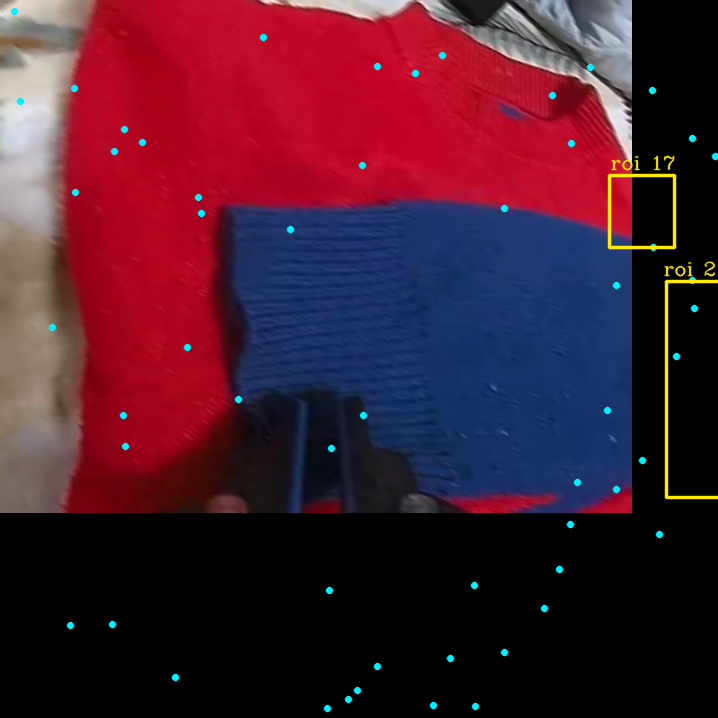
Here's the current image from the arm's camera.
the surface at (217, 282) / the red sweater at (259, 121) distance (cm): 4.7
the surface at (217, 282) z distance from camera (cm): 11.7
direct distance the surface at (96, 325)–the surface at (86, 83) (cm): 6.7
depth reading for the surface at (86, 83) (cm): 11.9
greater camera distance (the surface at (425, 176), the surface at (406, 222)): surface at (425, 176)
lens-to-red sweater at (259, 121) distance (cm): 13.2
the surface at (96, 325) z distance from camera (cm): 10.2
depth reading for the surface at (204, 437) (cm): 10.3
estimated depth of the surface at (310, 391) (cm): 11.6
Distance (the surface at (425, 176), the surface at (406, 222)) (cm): 4.2
